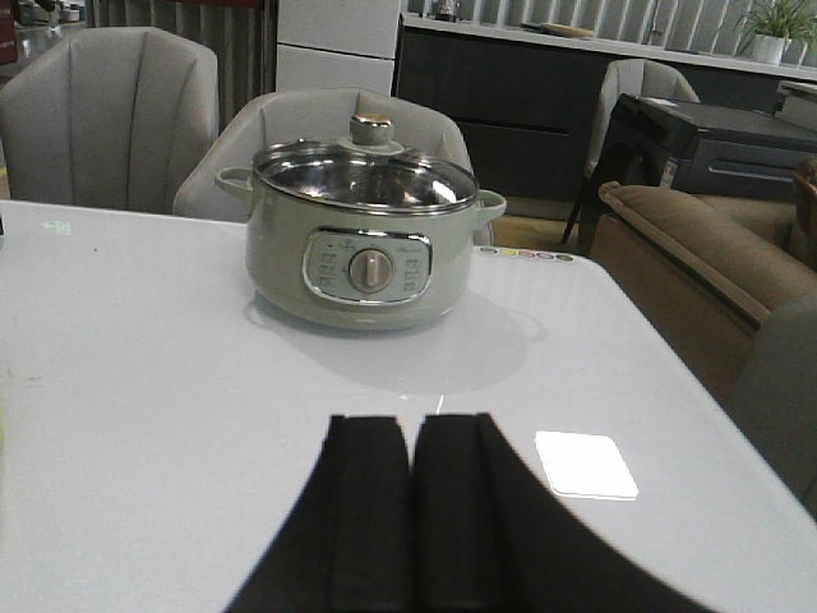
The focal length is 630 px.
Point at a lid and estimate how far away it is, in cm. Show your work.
Position in the image: (398, 181)
Opposite edges: (256, 174), (475, 180)
Apparent span = √((475 - 256)² + (180 - 174)²) = 219 px
Actual span ≈ 22.8 cm
Distance from the camera = focal length × actual span / apparent span = 630 × 22.8 / 219 = 65.6 cm
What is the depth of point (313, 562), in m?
0.077
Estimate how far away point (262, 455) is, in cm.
46.3
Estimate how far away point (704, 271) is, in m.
1.285
